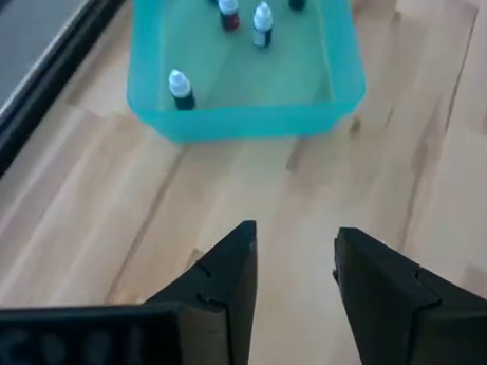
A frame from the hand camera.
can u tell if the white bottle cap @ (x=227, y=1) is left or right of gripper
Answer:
left
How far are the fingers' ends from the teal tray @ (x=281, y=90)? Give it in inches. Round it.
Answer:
10 in
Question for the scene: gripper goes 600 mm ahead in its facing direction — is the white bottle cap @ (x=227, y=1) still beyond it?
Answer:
no
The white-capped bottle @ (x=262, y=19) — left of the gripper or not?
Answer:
yes
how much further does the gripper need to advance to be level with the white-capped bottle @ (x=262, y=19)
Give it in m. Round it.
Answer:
0.25 m
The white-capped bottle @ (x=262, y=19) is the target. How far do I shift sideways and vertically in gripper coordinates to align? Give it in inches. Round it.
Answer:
left by 1 in, up by 3 in
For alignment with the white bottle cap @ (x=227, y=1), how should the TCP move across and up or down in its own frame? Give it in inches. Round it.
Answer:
left by 2 in, up by 4 in
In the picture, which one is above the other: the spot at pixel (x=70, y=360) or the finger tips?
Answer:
the finger tips
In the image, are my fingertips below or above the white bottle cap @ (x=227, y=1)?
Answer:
below
